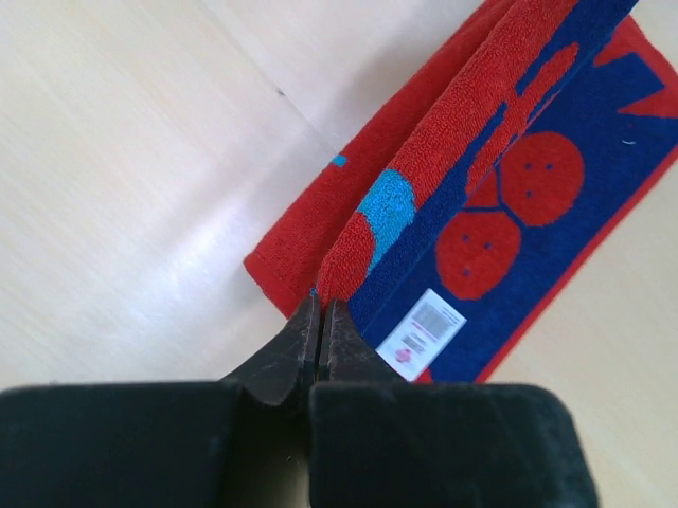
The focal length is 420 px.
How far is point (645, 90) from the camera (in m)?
0.24
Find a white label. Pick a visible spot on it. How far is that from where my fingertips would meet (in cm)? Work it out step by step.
Where the fingertips would meet: at (325, 305), depth ≈ 14.9 cm
White label: at (431, 323), depth ≈ 24.3 cm
Forward = object depth - fingertip depth = 24.3 - 14.9 = 9.4 cm
Right of the fingertips ≈ 5.9 cm
Down from the fingertips ≈ 2.1 cm
Total distance = √(forward² + right² + down²) = √(9.4² + 5.9² + 2.1²) = 11.3 cm
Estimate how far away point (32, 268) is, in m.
0.21
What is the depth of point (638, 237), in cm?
26.6
